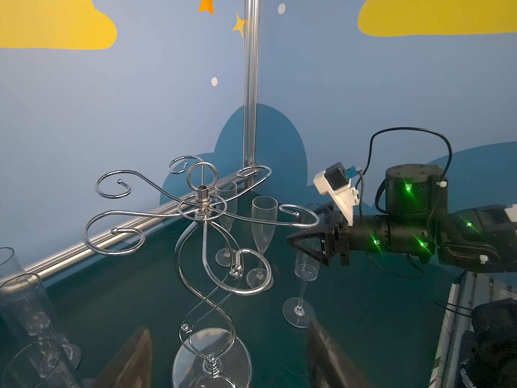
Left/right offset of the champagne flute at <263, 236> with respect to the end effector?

right by 0.088 meters

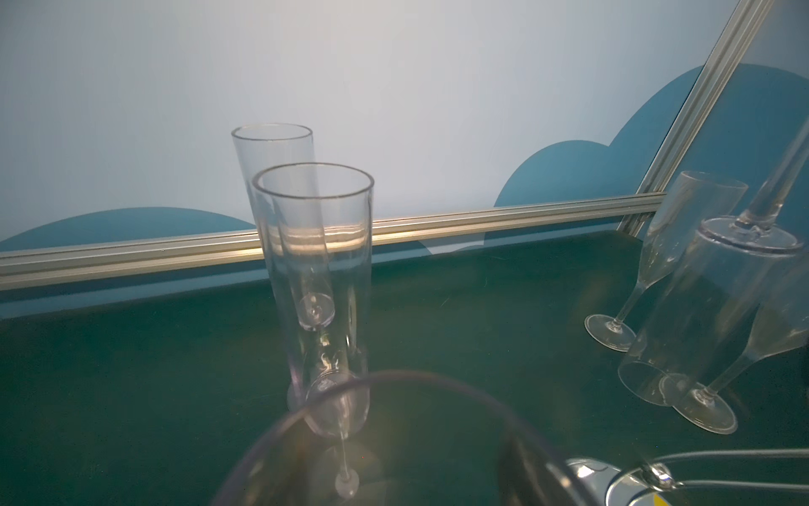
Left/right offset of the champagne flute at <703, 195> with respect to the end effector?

right by 0.308 meters

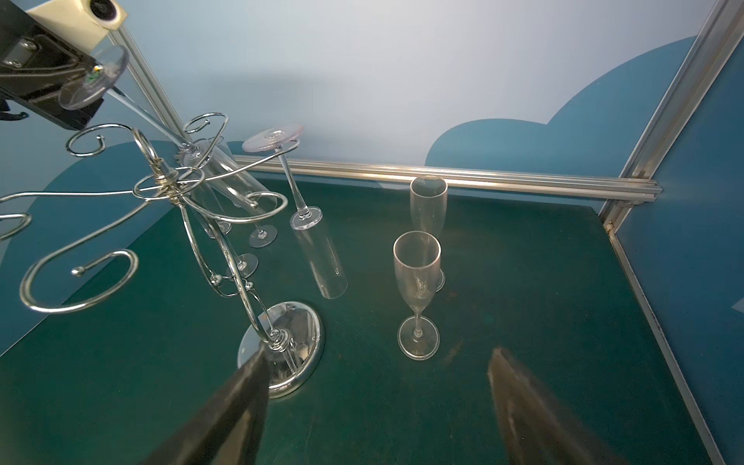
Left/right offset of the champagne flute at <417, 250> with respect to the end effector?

right by 0.056 meters

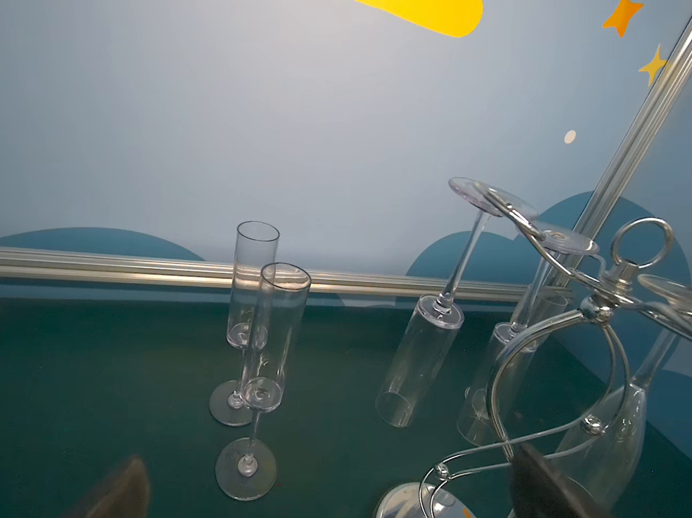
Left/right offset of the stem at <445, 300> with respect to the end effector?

right by 0.119 meters

